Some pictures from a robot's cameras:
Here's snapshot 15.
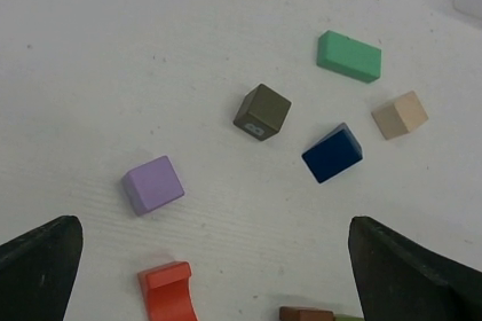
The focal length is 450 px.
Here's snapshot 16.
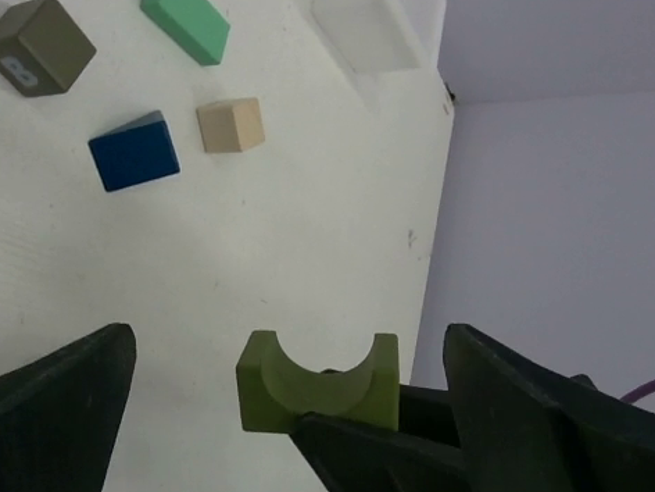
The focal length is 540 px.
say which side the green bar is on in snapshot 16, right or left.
left

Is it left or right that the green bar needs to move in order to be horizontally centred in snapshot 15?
left

